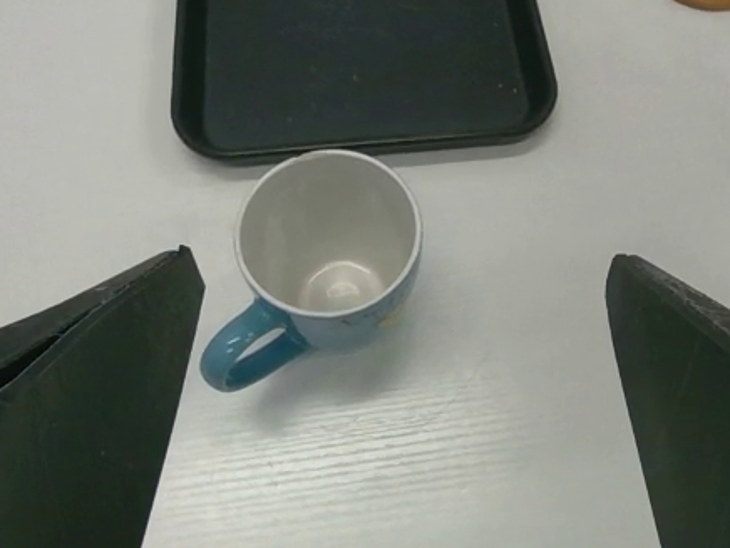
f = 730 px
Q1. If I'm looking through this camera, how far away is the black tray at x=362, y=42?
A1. 49.9 centimetres

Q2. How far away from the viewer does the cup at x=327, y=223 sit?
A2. 37.7 centimetres

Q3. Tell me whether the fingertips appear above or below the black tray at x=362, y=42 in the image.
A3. below

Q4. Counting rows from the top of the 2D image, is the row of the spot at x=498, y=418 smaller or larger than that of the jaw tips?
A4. larger

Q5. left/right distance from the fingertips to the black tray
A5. 4.4 centimetres to the left

